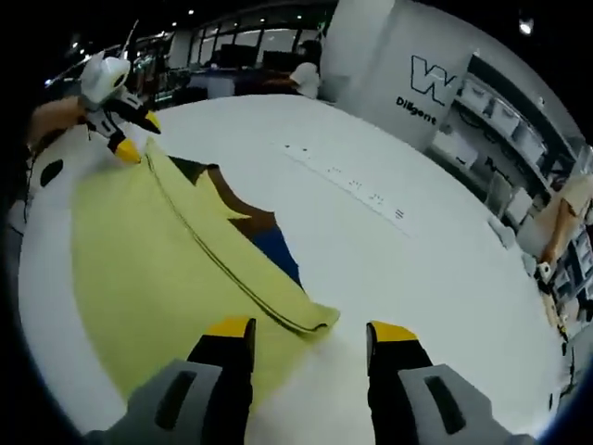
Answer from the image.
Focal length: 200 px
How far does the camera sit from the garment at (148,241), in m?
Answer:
0.142
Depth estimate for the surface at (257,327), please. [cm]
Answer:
12.8
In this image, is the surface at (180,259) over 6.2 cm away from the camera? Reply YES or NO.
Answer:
YES
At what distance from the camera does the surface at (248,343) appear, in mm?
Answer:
81
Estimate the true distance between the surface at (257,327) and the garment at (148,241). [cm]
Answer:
13.1
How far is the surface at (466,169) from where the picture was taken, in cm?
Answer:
125.0
